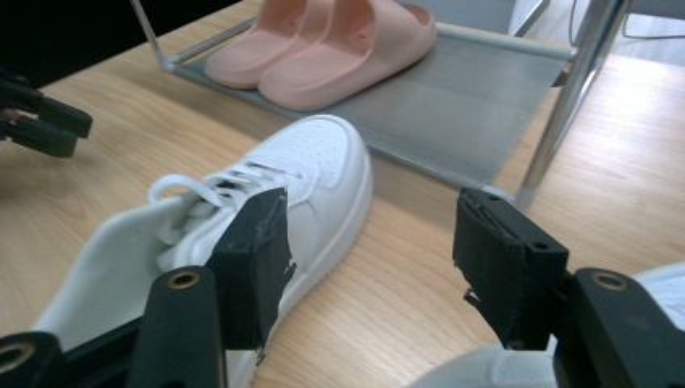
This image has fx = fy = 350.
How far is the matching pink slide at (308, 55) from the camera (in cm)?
41.9
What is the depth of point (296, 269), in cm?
20.5
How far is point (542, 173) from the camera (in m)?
0.23
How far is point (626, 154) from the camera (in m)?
0.30
